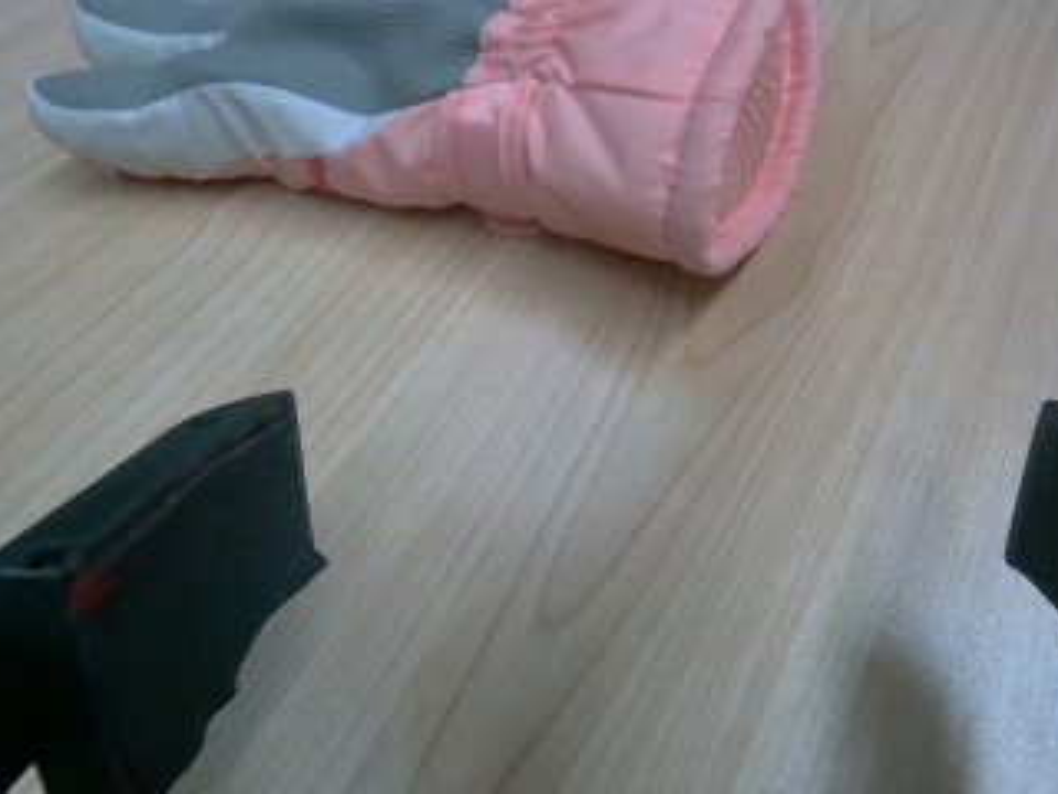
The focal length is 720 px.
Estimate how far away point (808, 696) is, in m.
0.107
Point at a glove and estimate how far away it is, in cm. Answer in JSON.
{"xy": [593, 117], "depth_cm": 13.6}
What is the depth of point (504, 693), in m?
0.111
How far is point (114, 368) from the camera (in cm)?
15.6
